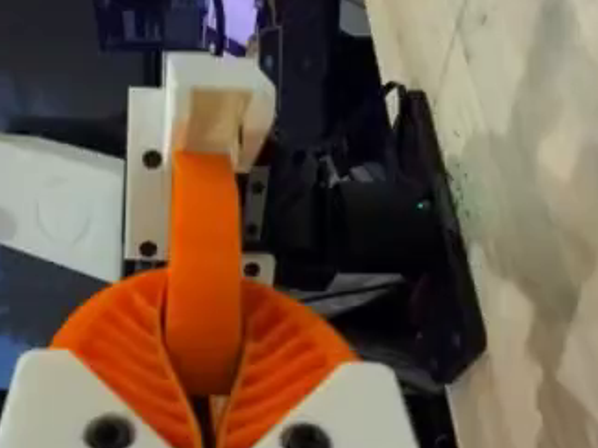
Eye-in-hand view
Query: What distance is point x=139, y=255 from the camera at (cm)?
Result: About 29.6 centimetres.
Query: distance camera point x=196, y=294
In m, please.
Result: The depth is 0.137 metres.
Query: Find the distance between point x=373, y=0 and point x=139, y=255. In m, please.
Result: About 0.436 metres apart.
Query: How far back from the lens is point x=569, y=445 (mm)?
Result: The depth is 326 millimetres.
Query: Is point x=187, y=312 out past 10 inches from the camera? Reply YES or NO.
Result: NO
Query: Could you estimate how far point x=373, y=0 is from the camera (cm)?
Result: Roughly 64.6 centimetres from the viewpoint.
